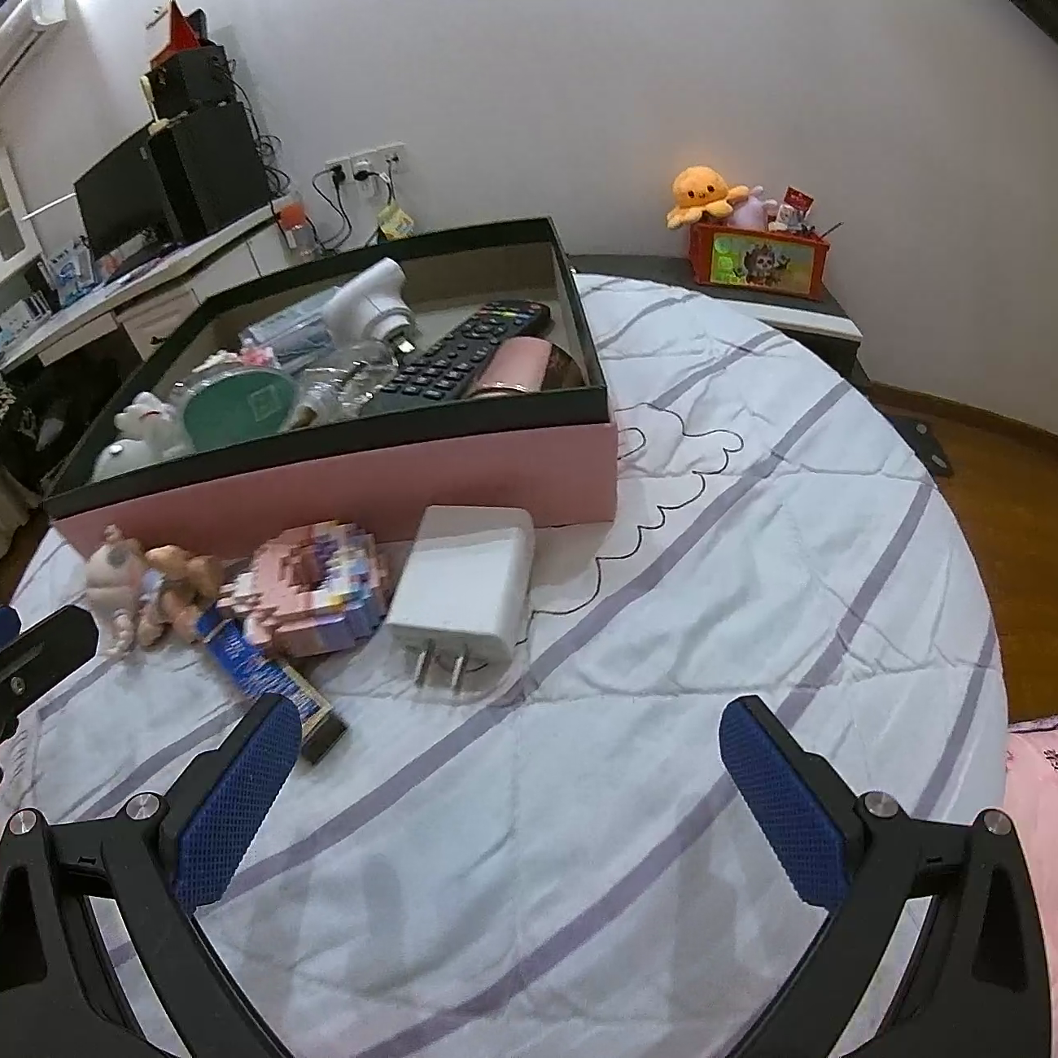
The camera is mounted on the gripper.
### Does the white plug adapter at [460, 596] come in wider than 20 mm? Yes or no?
yes

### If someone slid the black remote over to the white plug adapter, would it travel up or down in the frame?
down

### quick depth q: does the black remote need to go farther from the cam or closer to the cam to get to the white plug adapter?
closer

